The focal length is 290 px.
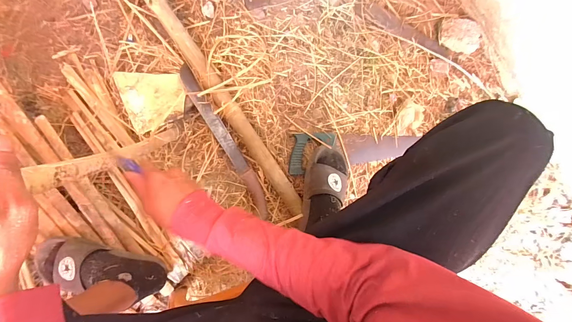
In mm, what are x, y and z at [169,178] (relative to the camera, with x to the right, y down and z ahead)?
(-157, 24, 388)

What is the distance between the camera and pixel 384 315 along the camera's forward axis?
0.895 feet

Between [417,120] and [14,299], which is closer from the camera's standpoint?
[14,299]

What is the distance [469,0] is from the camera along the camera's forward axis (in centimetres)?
77.4

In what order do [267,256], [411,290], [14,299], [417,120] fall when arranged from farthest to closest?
[417,120], [267,256], [411,290], [14,299]

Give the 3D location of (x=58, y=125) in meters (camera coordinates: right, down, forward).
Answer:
(-0.523, -0.082, 0.663)

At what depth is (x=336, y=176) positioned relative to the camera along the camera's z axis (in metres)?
0.660

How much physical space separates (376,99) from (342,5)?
26.4cm

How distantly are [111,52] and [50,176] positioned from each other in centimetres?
50.1

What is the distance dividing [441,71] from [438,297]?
699 mm

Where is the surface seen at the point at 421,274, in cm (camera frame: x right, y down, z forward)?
(12.9, 10.8, 27.5)

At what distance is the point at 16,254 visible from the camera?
22.8cm

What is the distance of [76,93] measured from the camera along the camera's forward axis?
25.94 inches

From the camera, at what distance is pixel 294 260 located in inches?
13.34

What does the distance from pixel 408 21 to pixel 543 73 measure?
334mm

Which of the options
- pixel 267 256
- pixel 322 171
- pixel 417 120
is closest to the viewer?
pixel 267 256

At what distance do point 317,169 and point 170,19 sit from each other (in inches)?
18.41

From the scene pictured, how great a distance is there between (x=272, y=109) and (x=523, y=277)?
74.9cm

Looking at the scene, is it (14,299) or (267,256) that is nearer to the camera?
(14,299)

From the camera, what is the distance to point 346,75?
728 millimetres

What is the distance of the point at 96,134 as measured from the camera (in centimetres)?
64.6

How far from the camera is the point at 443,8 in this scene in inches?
31.11

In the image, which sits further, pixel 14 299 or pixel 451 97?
pixel 451 97
